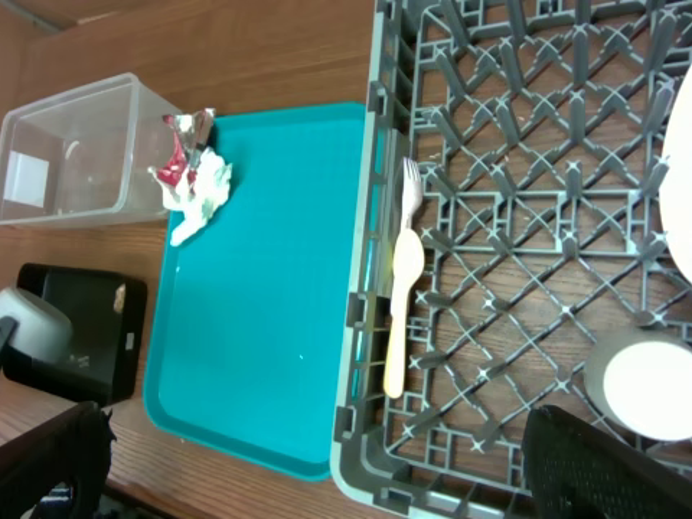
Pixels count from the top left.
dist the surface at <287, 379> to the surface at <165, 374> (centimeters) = 19
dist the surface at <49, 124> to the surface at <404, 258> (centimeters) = 64
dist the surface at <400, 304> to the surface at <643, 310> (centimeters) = 19
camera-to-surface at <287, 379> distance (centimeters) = 52
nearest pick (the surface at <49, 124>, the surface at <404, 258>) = surface at <404, 258>
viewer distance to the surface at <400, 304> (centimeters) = 44
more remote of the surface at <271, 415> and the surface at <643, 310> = surface at <271, 415>
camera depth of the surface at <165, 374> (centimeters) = 61
